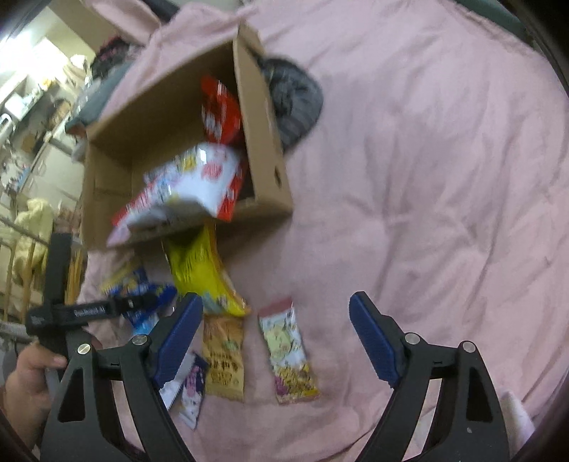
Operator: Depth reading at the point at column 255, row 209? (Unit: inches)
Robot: 6 inches
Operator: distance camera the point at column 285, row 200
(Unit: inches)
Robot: 8 inches
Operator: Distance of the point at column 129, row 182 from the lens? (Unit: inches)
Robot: 12 inches
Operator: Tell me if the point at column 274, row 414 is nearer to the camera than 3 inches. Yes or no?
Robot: No
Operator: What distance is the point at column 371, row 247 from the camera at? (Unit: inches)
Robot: 7 inches
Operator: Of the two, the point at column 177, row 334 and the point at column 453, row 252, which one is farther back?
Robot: The point at column 453, row 252
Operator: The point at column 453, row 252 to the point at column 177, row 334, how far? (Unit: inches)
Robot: 8 inches
